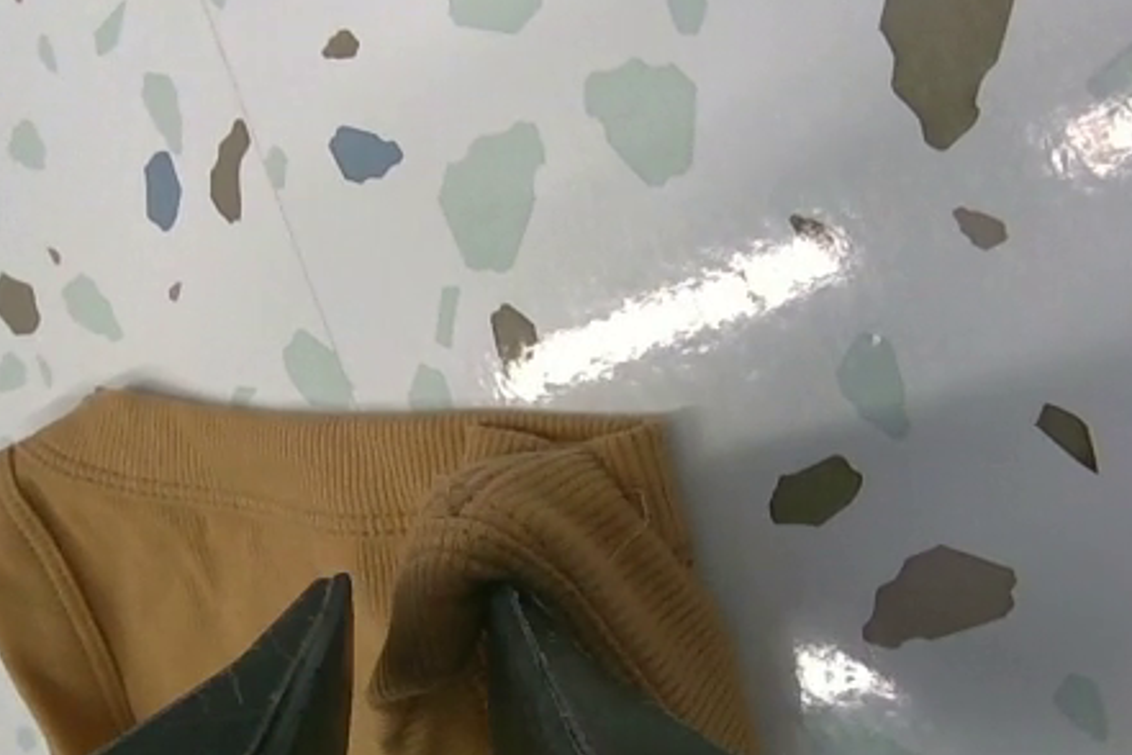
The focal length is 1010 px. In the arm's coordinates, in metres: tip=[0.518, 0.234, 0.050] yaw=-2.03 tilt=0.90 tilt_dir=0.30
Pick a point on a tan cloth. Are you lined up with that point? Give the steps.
Tan cloth: at (134, 543)
Spot straight below the gripper: (416, 604)
Gap right in the picture ≈ -0.102 m
Gap up in the picture ≈ -0.018 m, ignoring height (the point only appears above the landing spot because of the viewpoint)
Picture right, in the arm's axes = (cos(yaw), sin(yaw)) = (cos(-2.03), sin(-2.03)) = (-0.443, -0.896)
Picture up, in the arm's axes = (-sin(yaw), cos(yaw)) = (0.896, -0.443)
Move = gap right × picture right + gap up × picture up = -0.102 × (-0.443, -0.896) + (-0.018) × (0.896, -0.443) = (0.029, 0.099) m
Target = tip + move = (0.518, 0.234) + (0.029, 0.099) = (0.547, 0.333) m
Distance to move = √(0.029² + 0.099²) = 0.103 m
Lined up (within 0.02 m)? 0.103 ≥ 0.02, so no
